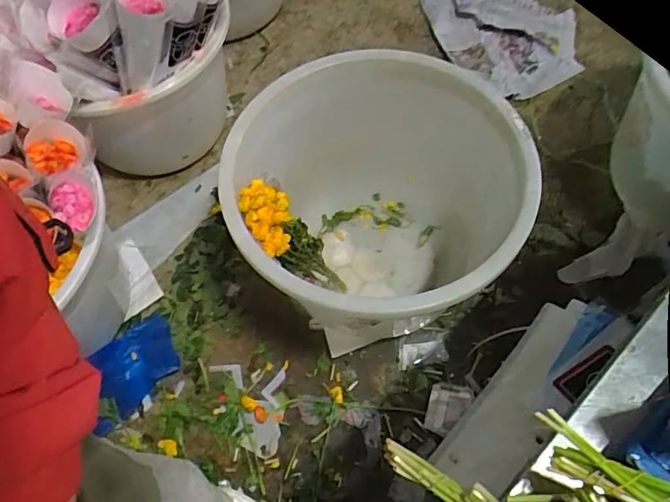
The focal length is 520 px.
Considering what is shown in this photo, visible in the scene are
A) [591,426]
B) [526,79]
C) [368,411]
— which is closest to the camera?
[591,426]

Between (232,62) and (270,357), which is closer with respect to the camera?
(270,357)

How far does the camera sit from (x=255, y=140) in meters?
1.262

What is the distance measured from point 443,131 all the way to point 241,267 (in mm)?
609

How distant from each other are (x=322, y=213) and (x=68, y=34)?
709 mm

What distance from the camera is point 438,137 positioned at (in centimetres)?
122.9

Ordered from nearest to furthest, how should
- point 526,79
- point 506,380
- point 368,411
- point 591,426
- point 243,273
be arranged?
point 591,426
point 506,380
point 368,411
point 243,273
point 526,79

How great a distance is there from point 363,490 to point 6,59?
112.1 cm

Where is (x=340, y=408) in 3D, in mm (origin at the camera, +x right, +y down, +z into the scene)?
(13, 362, 1193)

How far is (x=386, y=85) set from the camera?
3.713 ft

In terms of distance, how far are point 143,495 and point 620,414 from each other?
1.864 ft

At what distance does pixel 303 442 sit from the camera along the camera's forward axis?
1169 millimetres

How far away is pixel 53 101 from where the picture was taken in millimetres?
1011

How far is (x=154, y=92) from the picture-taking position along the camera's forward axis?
3.771 ft

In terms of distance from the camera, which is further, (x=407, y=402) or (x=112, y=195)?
(x=112, y=195)

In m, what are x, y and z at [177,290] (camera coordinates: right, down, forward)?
(-0.405, 0.102, 1.343)

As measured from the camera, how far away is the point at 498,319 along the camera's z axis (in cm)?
127.6

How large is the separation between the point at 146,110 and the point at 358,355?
75.6cm

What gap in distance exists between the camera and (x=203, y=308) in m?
1.314

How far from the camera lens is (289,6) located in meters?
1.894

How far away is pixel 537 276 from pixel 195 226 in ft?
2.963

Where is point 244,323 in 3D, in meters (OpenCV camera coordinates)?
(-0.224, 0.178, 1.286)

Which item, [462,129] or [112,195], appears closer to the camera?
[462,129]
